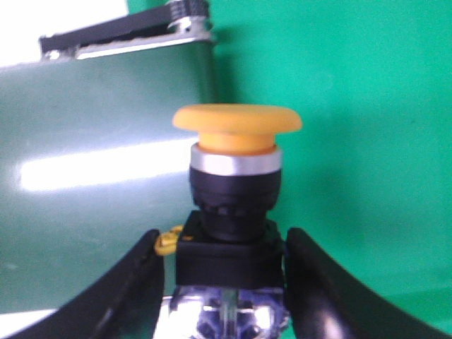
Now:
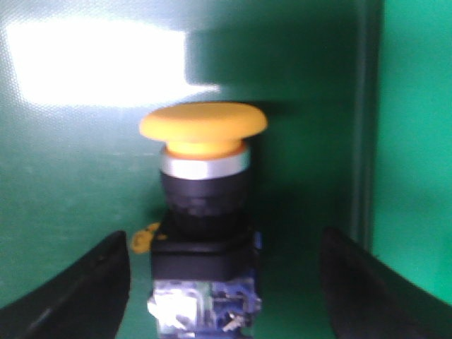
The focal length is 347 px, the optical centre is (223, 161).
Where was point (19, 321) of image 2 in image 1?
on the gripper
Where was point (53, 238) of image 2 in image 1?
[21, 221]
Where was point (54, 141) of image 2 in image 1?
[21, 154]
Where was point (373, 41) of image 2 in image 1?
[210, 77]
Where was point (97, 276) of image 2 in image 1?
on the gripper
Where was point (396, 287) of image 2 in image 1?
on the gripper
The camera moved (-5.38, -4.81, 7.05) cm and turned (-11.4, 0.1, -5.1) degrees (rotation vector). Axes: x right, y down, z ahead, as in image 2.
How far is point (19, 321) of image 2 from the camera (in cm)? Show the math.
Match in image 1: it moves with the camera, so can't triangulate
Depth ≈ 6.5 cm
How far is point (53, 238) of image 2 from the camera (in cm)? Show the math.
Match in image 1: (21, 221)
Lens distortion: small
Without the rotation = (21, 221) rotated by (11.4, -0.1, 5.1) degrees = (21, 133)
Shift in y = 133 − 238 = -105 px
Pixels from centre = 133 − 161 = -28 px
Depth = (focal length × move down − pixels from centre × move ahead) ÷ shift = (347 × (-4.81) − (-28) × 7.05) ÷ (-105) = (-1669.07 − (-197.4)) ÷ (-105) = -1471.67 ÷ (-105) = 14.0 cm
